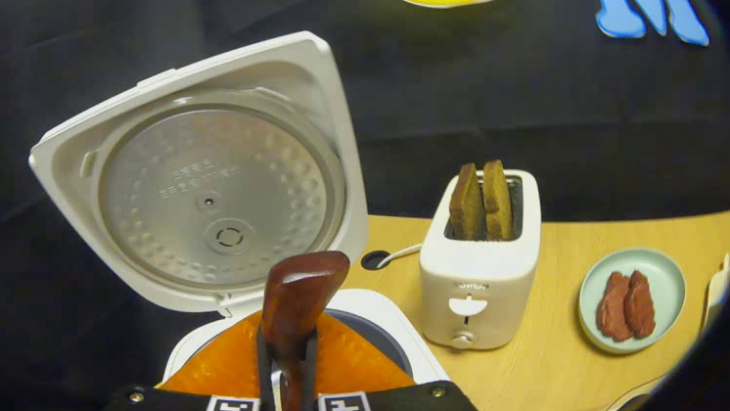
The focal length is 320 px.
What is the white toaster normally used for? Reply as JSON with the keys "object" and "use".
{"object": "toaster", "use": "browning slices of bread"}
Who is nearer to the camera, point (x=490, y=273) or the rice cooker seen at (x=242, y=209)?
The rice cooker seen at (x=242, y=209).
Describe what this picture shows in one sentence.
A gripper with orange fingers holds a reddish-brown object over an open white rice cooker, beside a toaster with two brown slices in it and a pale green plate with two reddish-brown pieces that look like meat.
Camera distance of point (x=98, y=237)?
Somewhere near 188mm.
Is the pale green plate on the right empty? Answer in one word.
No
